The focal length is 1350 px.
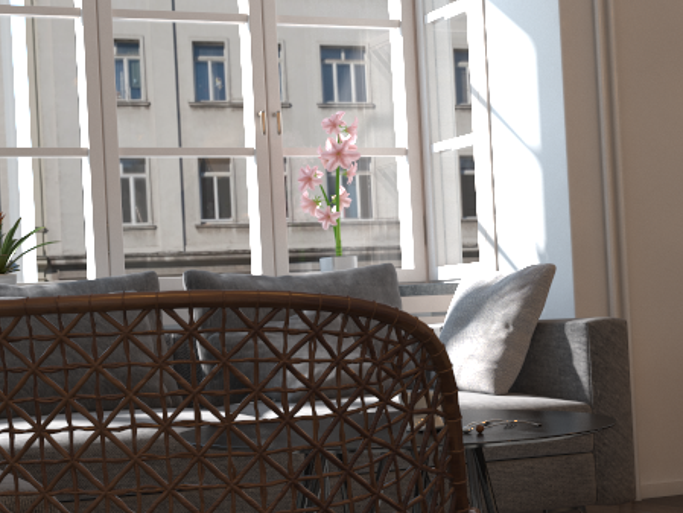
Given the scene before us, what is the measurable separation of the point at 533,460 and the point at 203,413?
3.22 feet

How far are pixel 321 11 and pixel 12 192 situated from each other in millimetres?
15076

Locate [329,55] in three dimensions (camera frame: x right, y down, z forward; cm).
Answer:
(-55, -810, 5516)

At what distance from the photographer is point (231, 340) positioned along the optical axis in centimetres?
437

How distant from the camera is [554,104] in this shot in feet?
16.1

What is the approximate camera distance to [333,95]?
55055mm

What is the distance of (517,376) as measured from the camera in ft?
14.6

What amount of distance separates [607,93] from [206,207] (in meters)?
50.2

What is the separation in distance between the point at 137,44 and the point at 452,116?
85.9 feet

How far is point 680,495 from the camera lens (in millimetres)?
4958

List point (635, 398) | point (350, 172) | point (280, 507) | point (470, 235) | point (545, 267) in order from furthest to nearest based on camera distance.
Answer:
point (470, 235)
point (350, 172)
point (635, 398)
point (545, 267)
point (280, 507)

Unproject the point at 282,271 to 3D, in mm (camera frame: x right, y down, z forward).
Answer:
(-237, 61, 5361)

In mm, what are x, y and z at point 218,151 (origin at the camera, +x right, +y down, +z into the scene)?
(-485, -412, 5286)

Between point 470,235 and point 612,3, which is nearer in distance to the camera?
point 612,3

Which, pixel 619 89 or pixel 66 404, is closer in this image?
pixel 66 404

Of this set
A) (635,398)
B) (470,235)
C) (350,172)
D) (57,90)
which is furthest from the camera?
(57,90)

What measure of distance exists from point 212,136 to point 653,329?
50.6 metres

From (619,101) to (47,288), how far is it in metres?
2.12

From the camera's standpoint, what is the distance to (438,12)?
557 cm

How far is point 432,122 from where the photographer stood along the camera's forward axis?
18670mm

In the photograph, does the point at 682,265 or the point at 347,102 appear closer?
the point at 682,265

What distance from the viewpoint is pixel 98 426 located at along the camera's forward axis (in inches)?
45.5

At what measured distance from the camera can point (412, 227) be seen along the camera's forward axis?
18.5 feet
